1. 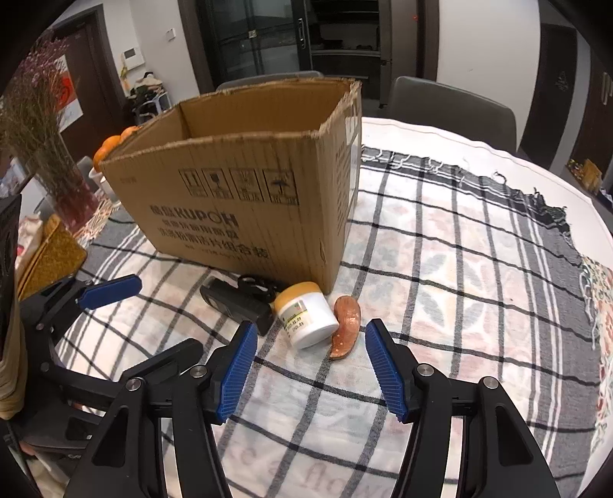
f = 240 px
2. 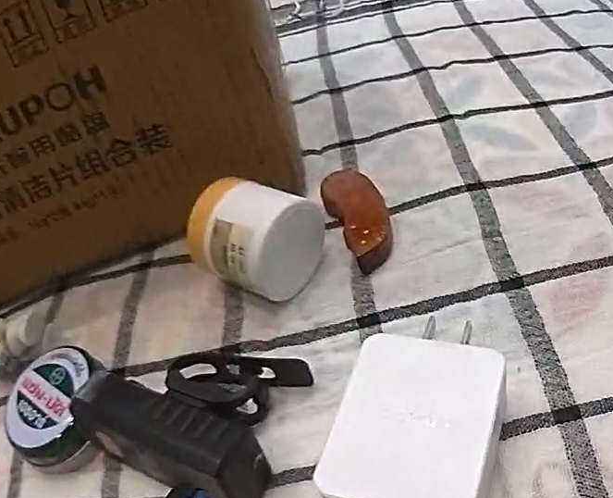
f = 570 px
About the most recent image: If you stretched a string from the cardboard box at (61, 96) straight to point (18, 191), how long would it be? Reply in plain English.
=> Measured point to point, the cardboard box at (61, 96) and point (18, 191) are 2.0 in apart.
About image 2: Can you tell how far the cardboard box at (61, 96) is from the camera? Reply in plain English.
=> The camera's distance to the cardboard box at (61, 96) comes out to 8.1 in.
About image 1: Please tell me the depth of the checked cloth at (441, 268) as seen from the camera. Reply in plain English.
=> The range from the camera to the checked cloth at (441, 268) is 8.5 in.
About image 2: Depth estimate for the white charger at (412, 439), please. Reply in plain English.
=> The white charger at (412, 439) sits 5.6 in from the camera.
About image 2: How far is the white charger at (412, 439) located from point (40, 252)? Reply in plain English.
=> The straight-line distance between the white charger at (412, 439) and point (40, 252) is 7.9 in.
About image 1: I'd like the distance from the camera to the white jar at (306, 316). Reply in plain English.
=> The picture puts the white jar at (306, 316) at a depth of 6.4 in.
